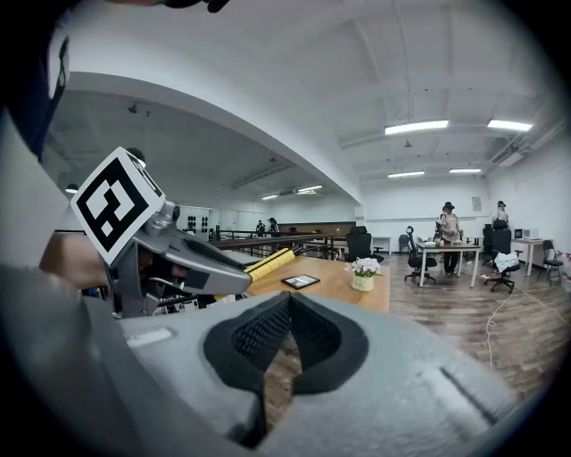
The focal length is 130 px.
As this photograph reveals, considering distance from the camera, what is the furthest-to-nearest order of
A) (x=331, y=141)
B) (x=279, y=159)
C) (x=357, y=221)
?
(x=357, y=221)
(x=279, y=159)
(x=331, y=141)

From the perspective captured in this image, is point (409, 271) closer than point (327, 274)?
No

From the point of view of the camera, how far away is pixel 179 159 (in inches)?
127.60

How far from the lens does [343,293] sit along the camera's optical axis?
64.4 centimetres

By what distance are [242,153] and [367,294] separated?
13.350 ft

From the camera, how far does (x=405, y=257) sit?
13.129ft

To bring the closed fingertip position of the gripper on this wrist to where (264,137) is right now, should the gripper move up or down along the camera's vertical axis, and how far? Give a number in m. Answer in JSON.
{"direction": "up", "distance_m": 1.158}

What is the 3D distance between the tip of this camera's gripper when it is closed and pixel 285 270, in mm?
990

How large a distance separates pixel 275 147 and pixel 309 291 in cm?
179.8

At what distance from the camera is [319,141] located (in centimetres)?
243.8

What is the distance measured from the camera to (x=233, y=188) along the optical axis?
572.1 centimetres

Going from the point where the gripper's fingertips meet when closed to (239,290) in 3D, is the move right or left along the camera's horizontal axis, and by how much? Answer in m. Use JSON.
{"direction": "left", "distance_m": 0.046}

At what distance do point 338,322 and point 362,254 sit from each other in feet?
9.200

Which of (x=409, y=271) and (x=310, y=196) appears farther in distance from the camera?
(x=310, y=196)

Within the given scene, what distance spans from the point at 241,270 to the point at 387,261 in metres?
5.018

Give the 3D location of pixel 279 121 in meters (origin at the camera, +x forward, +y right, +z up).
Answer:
(1.572, -0.101, 1.422)

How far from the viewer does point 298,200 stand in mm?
6083

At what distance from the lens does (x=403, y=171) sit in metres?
3.560

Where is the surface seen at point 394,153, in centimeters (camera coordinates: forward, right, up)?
(327.0, 338.7, 229.7)

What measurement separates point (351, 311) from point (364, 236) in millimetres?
2824

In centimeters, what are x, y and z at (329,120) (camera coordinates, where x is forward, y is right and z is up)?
(250.4, 95.7, 238.6)

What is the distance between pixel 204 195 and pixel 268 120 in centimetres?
466.2

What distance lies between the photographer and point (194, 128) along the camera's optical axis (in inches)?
86.77

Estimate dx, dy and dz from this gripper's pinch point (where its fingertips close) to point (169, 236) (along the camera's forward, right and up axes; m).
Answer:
(0.004, -0.111, 0.042)

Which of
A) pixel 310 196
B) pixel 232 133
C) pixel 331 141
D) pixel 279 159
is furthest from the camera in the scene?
pixel 310 196

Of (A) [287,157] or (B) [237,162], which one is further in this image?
(B) [237,162]

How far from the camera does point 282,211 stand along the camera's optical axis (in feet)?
19.712
